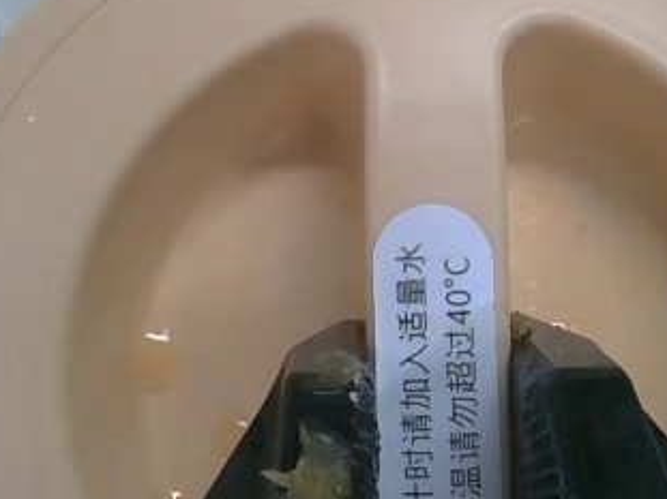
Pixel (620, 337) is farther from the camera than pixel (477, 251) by 21 millimeters.
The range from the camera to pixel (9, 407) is 100 millimeters.
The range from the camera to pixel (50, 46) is 110 millimeters.
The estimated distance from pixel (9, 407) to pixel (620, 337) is 79 millimeters.
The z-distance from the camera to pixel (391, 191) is 97 millimeters.
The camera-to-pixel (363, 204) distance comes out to 107 millimeters.
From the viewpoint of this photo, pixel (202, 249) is 118 millimeters away.
